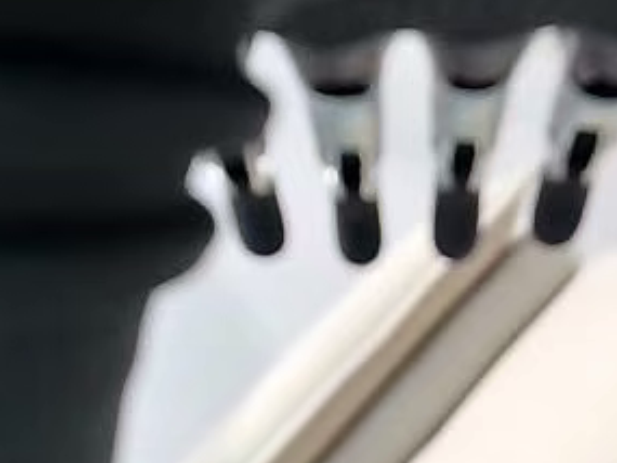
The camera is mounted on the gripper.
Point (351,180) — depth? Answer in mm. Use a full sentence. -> Measured from the camera, point (351,180) is 167 mm away.
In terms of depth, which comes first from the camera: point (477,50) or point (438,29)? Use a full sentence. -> Depth-wise, of point (477,50) and point (438,29), the nearer is point (438,29).
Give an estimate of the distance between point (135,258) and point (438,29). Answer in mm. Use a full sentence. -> The Euclidean distance from point (135,258) to point (438,29) measures 41 mm.
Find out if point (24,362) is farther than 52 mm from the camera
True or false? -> true
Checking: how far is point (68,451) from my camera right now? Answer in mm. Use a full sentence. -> From the look of it, point (68,451) is 79 mm from the camera.
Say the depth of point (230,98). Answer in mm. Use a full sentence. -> In camera coordinates, point (230,98) has a depth of 62 mm.
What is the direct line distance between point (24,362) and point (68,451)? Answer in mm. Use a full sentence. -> As the crow flies, point (24,362) to point (68,451) is 16 mm.
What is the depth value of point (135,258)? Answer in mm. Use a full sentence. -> Along the camera's viewing axis, point (135,258) is 65 mm out.
